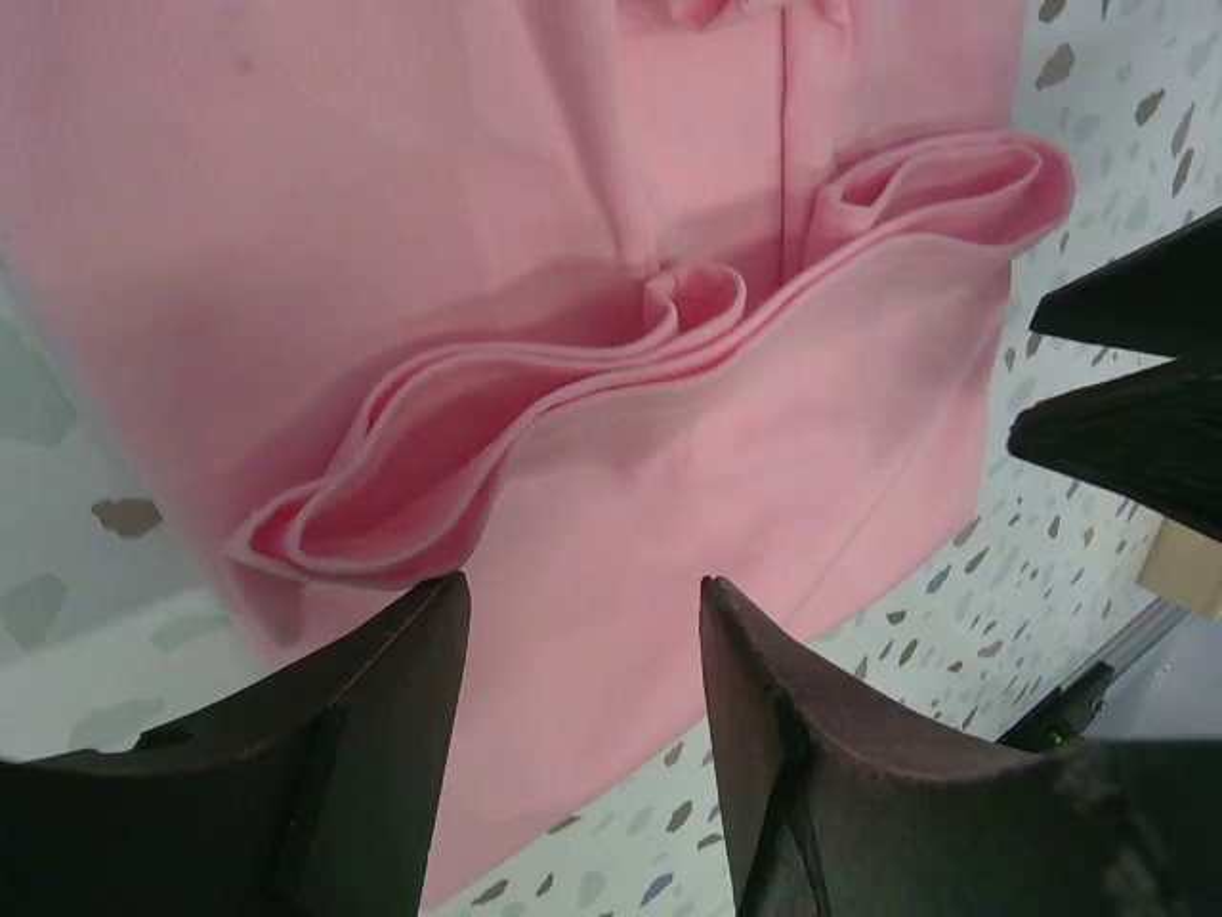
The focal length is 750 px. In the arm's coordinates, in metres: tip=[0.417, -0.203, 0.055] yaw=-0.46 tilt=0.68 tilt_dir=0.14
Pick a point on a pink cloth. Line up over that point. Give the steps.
Pink cloth: pixel (596, 304)
Spot straight below the gripper: (508, 517)
Offset right in the image ≈ 0.031 m
Offset up in the image ≈ 0.043 m
Image right, in the arm's axes = (cos(yaw), sin(yaw)) = (cos(-0.46), sin(-0.46)) = (0.896, -0.444)
Image up, in the arm's axes = (-sin(yaw), cos(yaw)) = (0.444, 0.896)
Move = offset right × image right + offset up × image up = 0.031 × (0.896, -0.444) + 0.043 × (0.444, 0.896) = (0.047, 0.025) m
New position = tip + move = (0.417, -0.203) + (0.047, 0.025) = (0.464, -0.178) m
Length of the move = √(0.047² + 0.025²) = 0.053 m
Already lined up (within 0.02 m)? 0.053 ≥ 0.02, so no
